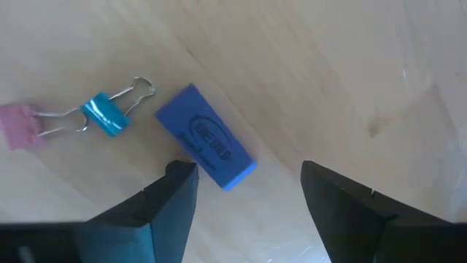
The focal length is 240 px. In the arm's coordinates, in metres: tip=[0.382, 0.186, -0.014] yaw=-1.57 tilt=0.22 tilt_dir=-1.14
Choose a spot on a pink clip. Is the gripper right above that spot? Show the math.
Pink clip: pixel (14, 126)
Spot straight below the gripper: (257, 172)
Offset right in the image ≈ -0.086 m
Offset up in the image ≈ 0.029 m
Image right, in the arm's axes = (cos(yaw), sin(yaw)) = (cos(-1.57), sin(-1.57)) = (0.001, -1.000)
Image up, in the arm's axes = (-sin(yaw), cos(yaw)) = (1.000, 0.001)
Move = offset right · image right + offset up · image up = -0.086 · (0.001, -1.000) + 0.029 · (1.000, 0.001) = (0.029, 0.086) m
Target = tip + move = (0.382, 0.186) + (0.029, 0.086) = (0.411, 0.272) m
Distance to move = √(0.029² + 0.086²) = 0.091 m
Lined up (within 0.02 m)? 0.091 ≥ 0.02, so no
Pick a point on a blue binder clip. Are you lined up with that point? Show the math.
Blue binder clip: pixel (109, 115)
Spot straight below the gripper: (257, 172)
Offset right in the image ≈ -0.057 m
Offset up in the image ≈ 0.031 m
Image right, in the arm's axes = (cos(yaw), sin(yaw)) = (cos(-1.57), sin(-1.57)) = (0.001, -1.000)
Image up, in the arm's axes = (-sin(yaw), cos(yaw)) = (1.000, 0.001)
Move = offset right · image right + offset up · image up = -0.057 · (0.001, -1.000) + 0.031 · (1.000, 0.001) = (0.031, 0.057) m
Target = tip + move = (0.382, 0.186) + (0.031, 0.057) = (0.413, 0.243) m
Distance to move = √(0.031² + 0.057²) = 0.065 m
Lined up (within 0.02 m)? 0.065 ≥ 0.02, so no
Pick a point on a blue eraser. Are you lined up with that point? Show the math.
Blue eraser: pixel (206, 146)
Spot straight below the gripper: (257, 172)
Offset right in the image ≈ -0.024 m
Offset up in the image ≈ 0.017 m
Image right, in the arm's axes = (cos(yaw), sin(yaw)) = (cos(-1.57), sin(-1.57)) = (0.001, -1.000)
Image up, in the arm's axes = (-sin(yaw), cos(yaw)) = (1.000, 0.001)
Move = offset right · image right + offset up · image up = -0.024 · (0.001, -1.000) + 0.017 · (1.000, 0.001) = (0.017, 0.024) m
Target = tip + move = (0.382, 0.186) + (0.017, 0.024) = (0.399, 0.210) m
Distance to move = √(0.017² + 0.024²) = 0.029 m
Lined up (within 0.02 m)? 0.029 ≥ 0.02, so no
